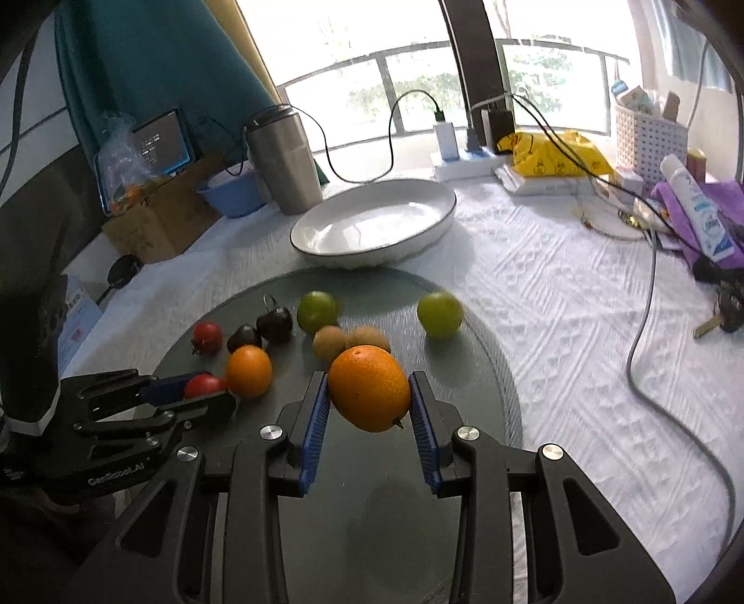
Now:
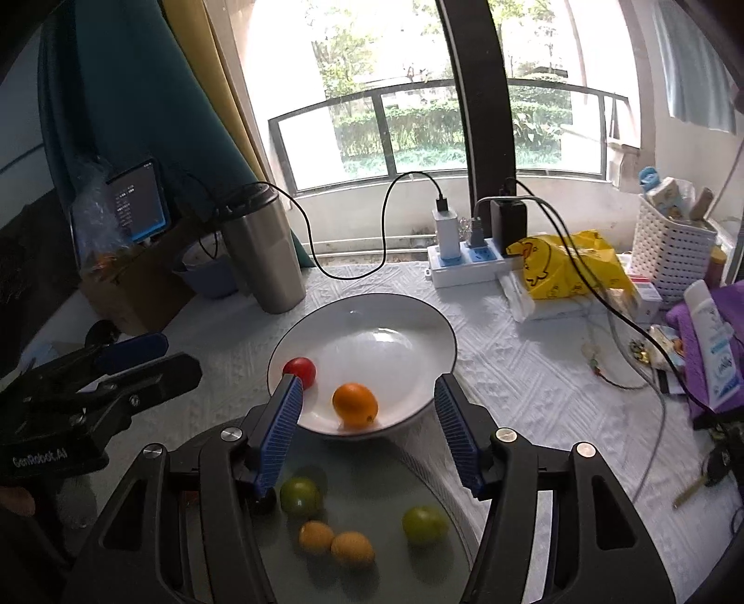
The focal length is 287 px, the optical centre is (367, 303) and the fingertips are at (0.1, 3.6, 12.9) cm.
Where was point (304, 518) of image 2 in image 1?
[319, 327]
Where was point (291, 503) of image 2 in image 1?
[306, 319]
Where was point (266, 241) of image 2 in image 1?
[287, 145]
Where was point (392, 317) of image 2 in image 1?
[399, 194]
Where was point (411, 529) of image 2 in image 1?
[427, 315]
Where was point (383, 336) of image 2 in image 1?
[391, 208]
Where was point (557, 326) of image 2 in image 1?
[548, 199]
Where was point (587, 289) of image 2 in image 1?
[570, 164]
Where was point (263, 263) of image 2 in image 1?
[285, 164]
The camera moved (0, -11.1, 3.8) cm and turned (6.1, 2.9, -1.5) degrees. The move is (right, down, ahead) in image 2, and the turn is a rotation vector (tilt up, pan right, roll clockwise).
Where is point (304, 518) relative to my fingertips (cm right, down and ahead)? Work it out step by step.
Same point in image 1: (319, 327)
Lens distortion: too large to triangulate
Estimated depth ≈ 16.3 cm
Right of the camera ≈ -4.6 cm
Down from the camera ≈ 15.8 cm
Offset = (right, down, depth) − fingertips = (-4.6, 15.8, 16.3) − (0.1, 3.6, 12.9) = (-4.7, 12.2, 3.4) cm
Would the fingertips close on that exact spot? no
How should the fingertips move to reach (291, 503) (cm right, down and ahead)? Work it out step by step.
Same point in image 1: (306, 319)
Lens distortion: too large to triangulate
Estimated depth ≈ 15.5 cm
Right of the camera ≈ -5.1 cm
Down from the camera ≈ 13.6 cm
Offset = (right, down, depth) − fingertips = (-5.1, 13.6, 15.5) − (0.1, 3.6, 12.9) = (-5.2, 10.0, 2.6) cm
Would the fingertips close on that exact spot? no
